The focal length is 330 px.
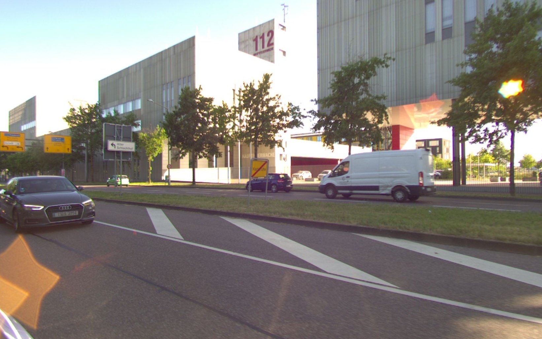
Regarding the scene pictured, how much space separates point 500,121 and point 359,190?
10168 millimetres

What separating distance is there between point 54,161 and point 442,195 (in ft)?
249

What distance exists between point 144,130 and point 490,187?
174ft

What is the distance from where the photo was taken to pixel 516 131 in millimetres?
17112

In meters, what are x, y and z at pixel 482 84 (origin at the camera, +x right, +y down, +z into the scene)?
(11.44, -4.47, 17.66)

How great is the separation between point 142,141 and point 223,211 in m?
36.7

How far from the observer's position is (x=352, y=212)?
931 centimetres

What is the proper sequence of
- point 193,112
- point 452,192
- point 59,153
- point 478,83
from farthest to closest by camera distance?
1. point 59,153
2. point 193,112
3. point 478,83
4. point 452,192

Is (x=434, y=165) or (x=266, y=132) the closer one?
(x=434, y=165)

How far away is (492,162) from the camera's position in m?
24.2

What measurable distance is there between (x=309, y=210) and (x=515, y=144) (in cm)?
1502

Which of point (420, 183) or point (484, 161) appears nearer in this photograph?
point (420, 183)

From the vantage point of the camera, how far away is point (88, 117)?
2243 inches

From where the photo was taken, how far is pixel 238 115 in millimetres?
30071

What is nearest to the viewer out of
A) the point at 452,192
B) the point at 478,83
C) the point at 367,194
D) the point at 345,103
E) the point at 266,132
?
the point at 452,192

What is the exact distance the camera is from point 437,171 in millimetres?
14154

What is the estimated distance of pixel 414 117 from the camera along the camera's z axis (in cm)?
3478

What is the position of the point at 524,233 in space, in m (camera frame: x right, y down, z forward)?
(4.36, 1.07, 5.64)

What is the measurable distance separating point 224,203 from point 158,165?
4665 cm

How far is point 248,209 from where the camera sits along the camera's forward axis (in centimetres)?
1073

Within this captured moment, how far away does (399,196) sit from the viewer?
1529 cm

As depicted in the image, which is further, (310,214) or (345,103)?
(345,103)

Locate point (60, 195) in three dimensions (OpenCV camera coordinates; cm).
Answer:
(-617, 73, 975)
